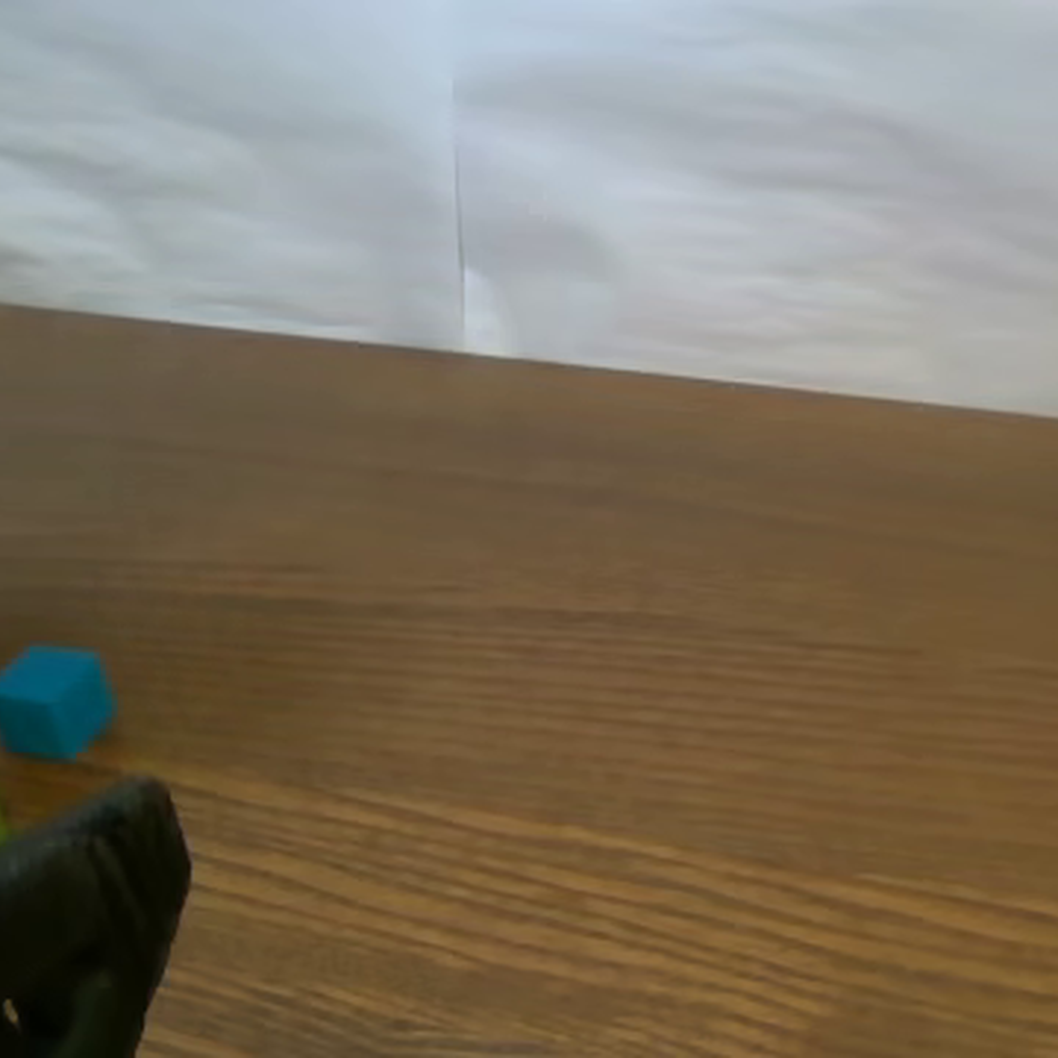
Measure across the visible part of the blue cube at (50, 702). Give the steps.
Actual span: about 4.3 cm
Edge pixels: (28, 647), (73, 759)
Span in the image = sqrt((73 - 28)^2 + (759 - 647)^2) = 121 px
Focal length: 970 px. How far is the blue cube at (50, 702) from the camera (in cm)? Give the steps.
Distance = focal length * actual span / span in the image = 970 * 4.3 / 121 = 34.5 cm
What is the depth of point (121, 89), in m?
0.61
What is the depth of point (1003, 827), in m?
0.33
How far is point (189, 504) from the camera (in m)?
0.48
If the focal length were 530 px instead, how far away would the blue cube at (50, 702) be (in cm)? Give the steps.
Distance = focal length * actual span / span in the image = 530 * 4.3 / 121 = 18.8 cm
